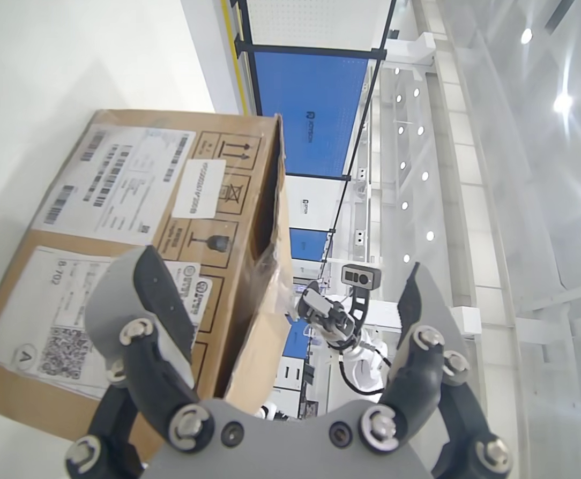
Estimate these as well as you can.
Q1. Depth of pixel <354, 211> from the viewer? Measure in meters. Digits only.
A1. 6.50

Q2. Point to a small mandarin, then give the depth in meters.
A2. Not found

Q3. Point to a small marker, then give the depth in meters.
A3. Not visible

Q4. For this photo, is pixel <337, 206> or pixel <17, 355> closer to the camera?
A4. pixel <17, 355>

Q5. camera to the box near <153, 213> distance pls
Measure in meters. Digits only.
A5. 0.18

